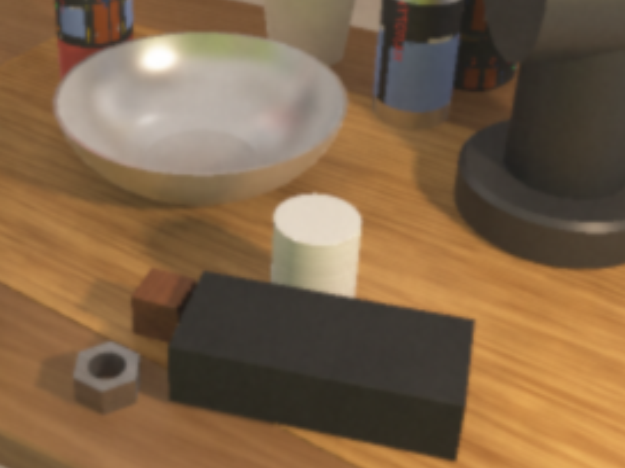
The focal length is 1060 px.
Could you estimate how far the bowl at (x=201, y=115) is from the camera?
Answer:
0.777 metres
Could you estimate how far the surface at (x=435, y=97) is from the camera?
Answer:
0.778 metres
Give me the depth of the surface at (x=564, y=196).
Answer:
0.662 metres
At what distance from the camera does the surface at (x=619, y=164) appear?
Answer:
0.655 metres
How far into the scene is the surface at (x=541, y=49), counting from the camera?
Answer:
0.589 metres
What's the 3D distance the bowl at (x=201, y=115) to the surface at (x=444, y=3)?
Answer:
0.193 metres
